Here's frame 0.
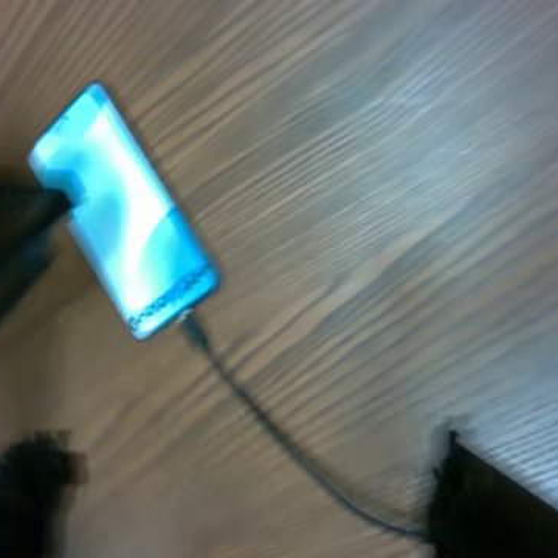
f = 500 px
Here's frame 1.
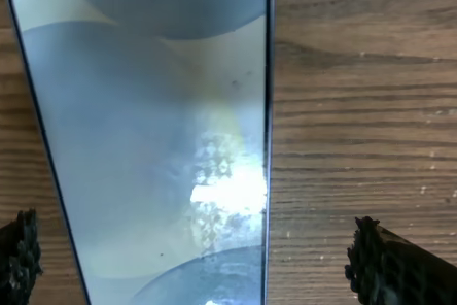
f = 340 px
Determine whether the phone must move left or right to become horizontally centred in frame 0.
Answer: right
